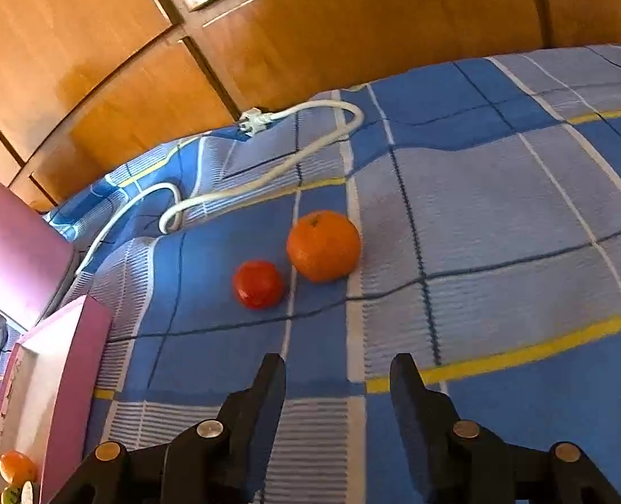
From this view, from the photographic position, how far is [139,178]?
0.43 metres

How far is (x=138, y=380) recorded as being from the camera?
0.20 meters

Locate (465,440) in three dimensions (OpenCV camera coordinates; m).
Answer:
(0.035, 0.044, 0.067)

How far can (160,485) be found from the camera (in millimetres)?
64

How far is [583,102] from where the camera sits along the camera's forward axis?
0.20m

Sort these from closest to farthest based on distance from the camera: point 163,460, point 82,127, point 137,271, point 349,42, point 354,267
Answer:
point 163,460 → point 354,267 → point 137,271 → point 349,42 → point 82,127

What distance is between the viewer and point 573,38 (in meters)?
0.27

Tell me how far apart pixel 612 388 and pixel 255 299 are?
0.18 metres

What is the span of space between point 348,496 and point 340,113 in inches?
11.41

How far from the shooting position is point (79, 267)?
372mm

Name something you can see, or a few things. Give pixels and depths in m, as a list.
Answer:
- tomato [258,283]: 0.193 m

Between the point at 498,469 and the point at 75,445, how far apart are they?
0.818 feet

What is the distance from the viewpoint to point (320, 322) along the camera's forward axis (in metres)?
0.18

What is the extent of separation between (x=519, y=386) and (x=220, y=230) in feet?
0.73

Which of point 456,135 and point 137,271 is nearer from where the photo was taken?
point 456,135

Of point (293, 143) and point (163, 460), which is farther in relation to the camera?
point (293, 143)

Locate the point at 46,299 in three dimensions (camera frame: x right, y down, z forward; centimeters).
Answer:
(-32.6, 5.2, 33.5)

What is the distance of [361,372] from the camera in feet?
0.49
